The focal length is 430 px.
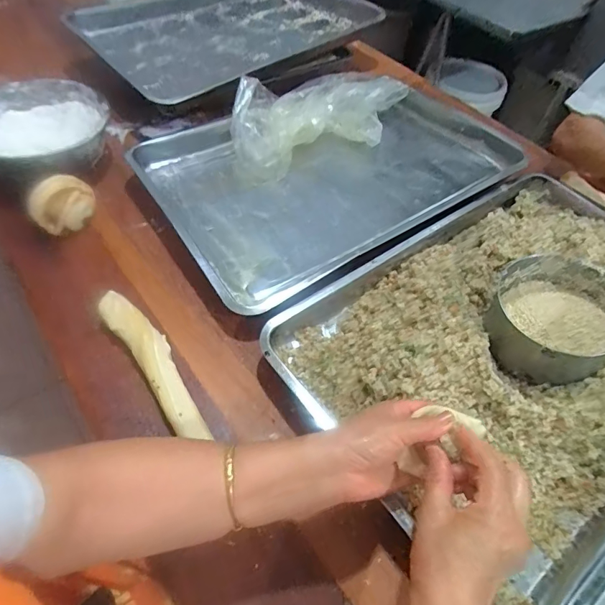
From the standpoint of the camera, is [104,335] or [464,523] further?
[104,335]

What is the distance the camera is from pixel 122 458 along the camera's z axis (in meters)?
0.323

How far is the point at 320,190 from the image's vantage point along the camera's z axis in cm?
75.6

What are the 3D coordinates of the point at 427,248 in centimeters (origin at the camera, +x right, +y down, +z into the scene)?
(18.2, -7.8, 62.3)

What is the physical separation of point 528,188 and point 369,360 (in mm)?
463

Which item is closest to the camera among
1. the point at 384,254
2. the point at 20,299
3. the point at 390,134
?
the point at 384,254

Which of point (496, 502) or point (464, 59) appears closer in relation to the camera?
point (496, 502)

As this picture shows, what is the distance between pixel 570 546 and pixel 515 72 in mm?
1679

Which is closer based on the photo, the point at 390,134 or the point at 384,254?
the point at 384,254

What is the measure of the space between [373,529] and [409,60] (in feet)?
6.029

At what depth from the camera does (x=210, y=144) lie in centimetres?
76.7

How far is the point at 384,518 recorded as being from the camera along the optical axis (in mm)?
430

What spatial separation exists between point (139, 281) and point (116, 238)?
88 mm

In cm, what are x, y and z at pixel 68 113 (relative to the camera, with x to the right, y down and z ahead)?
(-42.3, -34.2, 77.4)

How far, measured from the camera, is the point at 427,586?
0.976ft

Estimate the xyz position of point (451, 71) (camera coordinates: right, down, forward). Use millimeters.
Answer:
(576, -892, 1650)

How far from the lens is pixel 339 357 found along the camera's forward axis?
0.519 metres

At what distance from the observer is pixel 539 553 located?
419 mm

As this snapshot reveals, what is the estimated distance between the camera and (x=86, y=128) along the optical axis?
0.781 metres

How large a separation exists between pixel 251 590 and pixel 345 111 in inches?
30.32

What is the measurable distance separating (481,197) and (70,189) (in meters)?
0.630

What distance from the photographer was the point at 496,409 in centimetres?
46.6

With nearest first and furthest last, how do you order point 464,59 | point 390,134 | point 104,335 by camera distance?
point 104,335
point 390,134
point 464,59
